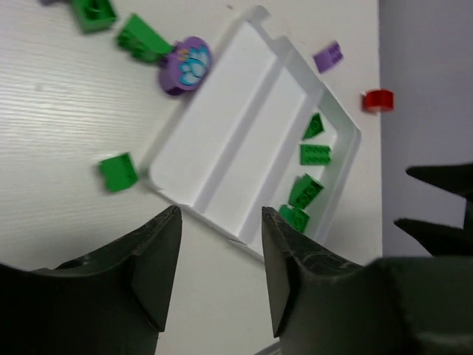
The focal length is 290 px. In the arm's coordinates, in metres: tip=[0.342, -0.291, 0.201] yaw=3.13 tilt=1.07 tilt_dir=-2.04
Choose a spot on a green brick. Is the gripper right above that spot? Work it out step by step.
Green brick: pixel (119, 172)
Going straight down, the gripper lands at: (112, 199)
Gap right in the image ≈ -0.003 m
Gap up in the image ≈ 0.026 m
Image right, in the arm's axes = (cos(yaw), sin(yaw)) = (cos(3.13), sin(3.13)) = (-1.000, 0.012)
Image up, in the arm's axes = (-sin(yaw), cos(yaw)) = (-0.012, -1.000)
Move = gap right × image right + gap up × image up = -0.003 × (-1.000, 0.012) + 0.026 × (-0.012, -1.000) = (0.003, -0.026) m
Target = tip + move = (0.342, -0.291) + (0.003, -0.026) = (0.345, -0.317) m
Distance to move = √(0.003² + (-0.026)²) = 0.026 m
Lined up (within 0.02 m)? 0.026 ≥ 0.02, so no
